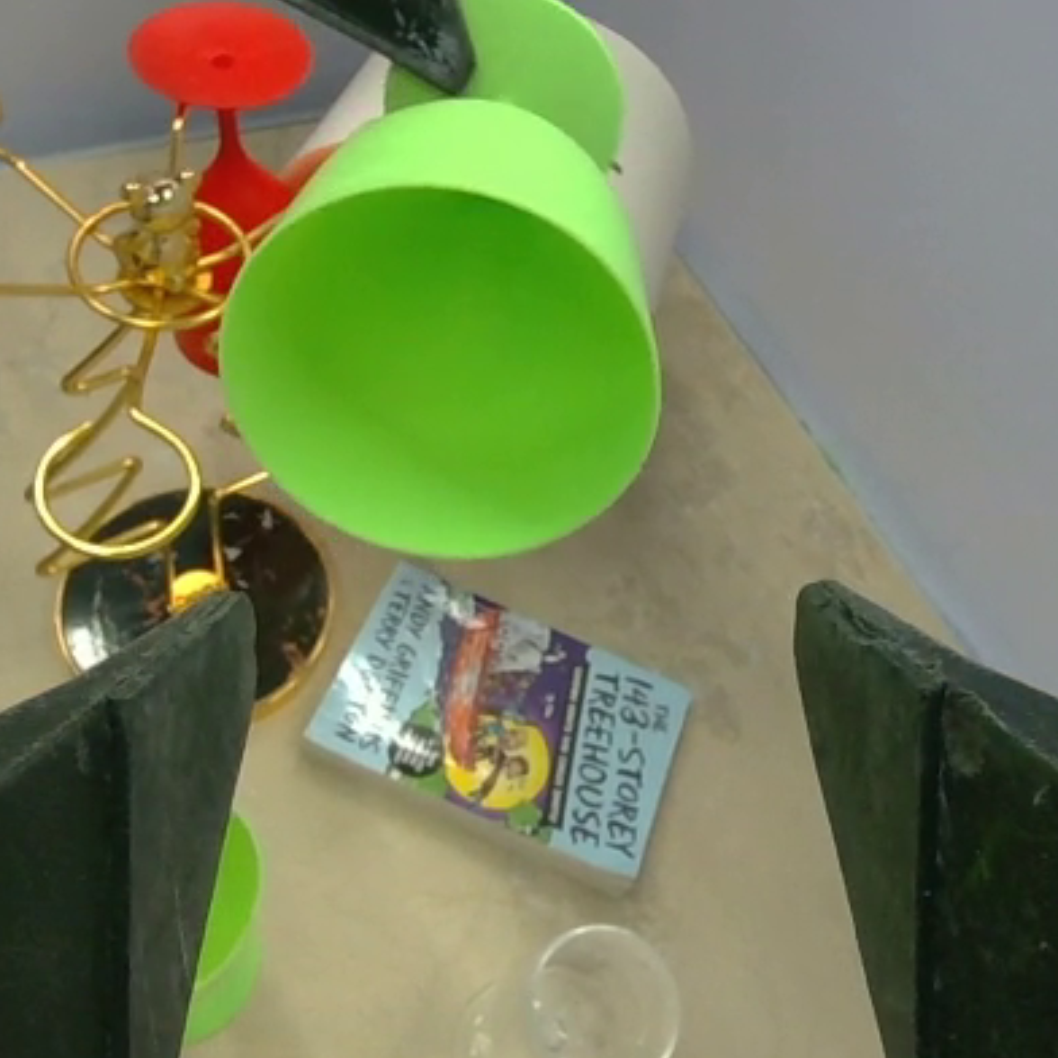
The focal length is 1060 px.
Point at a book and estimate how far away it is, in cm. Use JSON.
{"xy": [519, 727], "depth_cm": 61.5}
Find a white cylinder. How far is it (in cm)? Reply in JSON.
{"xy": [651, 174], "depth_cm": 59.6}
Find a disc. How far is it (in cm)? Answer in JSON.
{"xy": [244, 538], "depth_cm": 64.6}
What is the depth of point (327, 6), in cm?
30.9
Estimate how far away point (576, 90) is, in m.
0.324
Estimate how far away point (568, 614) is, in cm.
68.6
